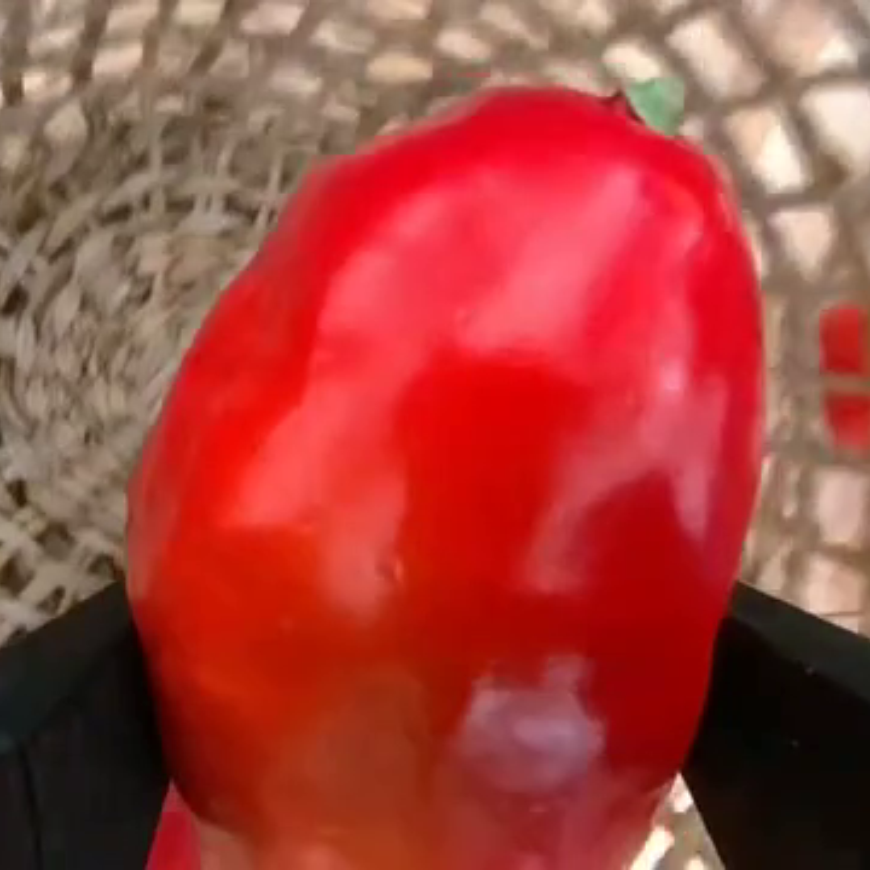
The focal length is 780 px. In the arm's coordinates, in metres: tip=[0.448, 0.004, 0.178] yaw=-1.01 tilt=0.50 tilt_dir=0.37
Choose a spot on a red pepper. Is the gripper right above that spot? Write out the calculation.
Red pepper: at (455, 460)
Spot straight below the gripper: (423, 571)
Gap right in the picture ≈ -0.006 m (measured parallel to the ground, though from here the point appears right of the landing spot)
Gap up in the picture ≈ 0.011 m
Picture right, in the arm's axes = (cos(yaw), sin(yaw)) = (cos(-1.01), sin(-1.01)) = (0.532, -0.847)
Picture up, in the arm's axes = (-sin(yaw), cos(yaw)) = (0.847, 0.532)
Move = gap right × picture right + gap up × picture up = -0.006 × (0.532, -0.847) + 0.011 × (0.847, 0.532) = (0.006, 0.011) m
Goal = tip + move = (0.448, 0.004) + (0.006, 0.011) = (0.454, 0.015) m
Length of the move = √(0.006² + 0.011²) = 0.013 m
Lined up (within 0.02 m)? 0.013 < 0.02, so yes
